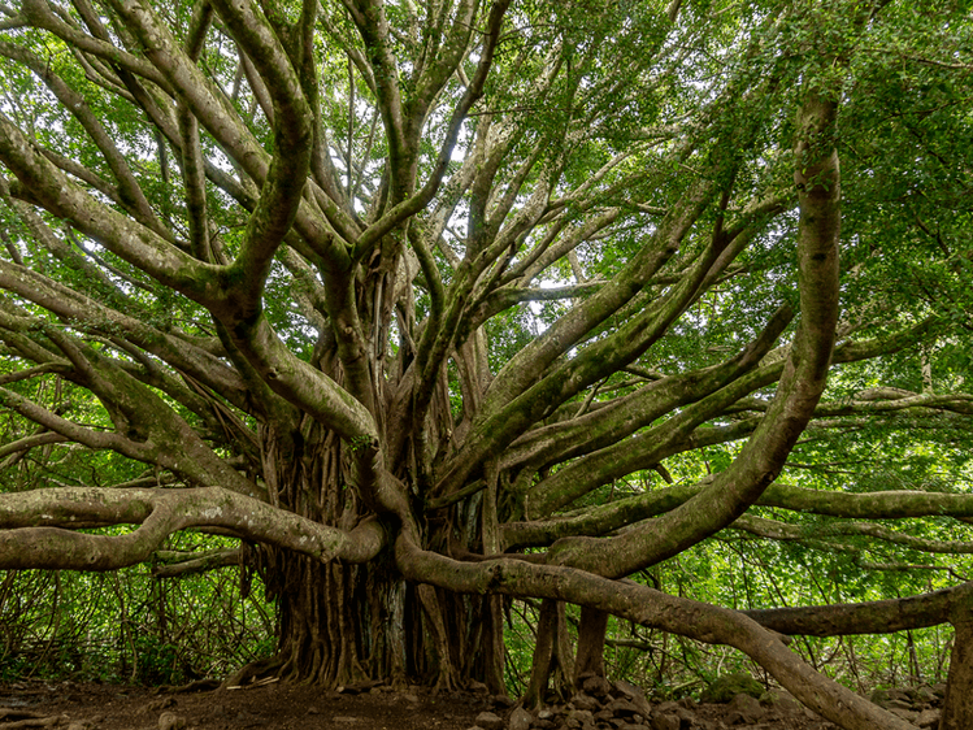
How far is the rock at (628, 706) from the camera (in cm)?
360.4
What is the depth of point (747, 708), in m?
3.709
